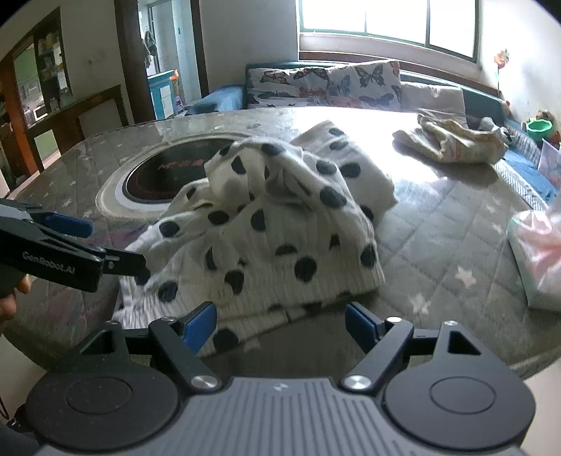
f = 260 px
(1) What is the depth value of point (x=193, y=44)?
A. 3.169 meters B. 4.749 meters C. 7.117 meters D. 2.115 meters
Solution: A. 3.169 meters
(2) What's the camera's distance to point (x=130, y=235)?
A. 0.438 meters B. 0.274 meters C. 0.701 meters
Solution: B. 0.274 meters
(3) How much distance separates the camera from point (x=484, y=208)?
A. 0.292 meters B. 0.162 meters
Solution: A. 0.292 meters
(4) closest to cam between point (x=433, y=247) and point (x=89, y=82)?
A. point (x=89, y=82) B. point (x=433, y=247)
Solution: B. point (x=433, y=247)
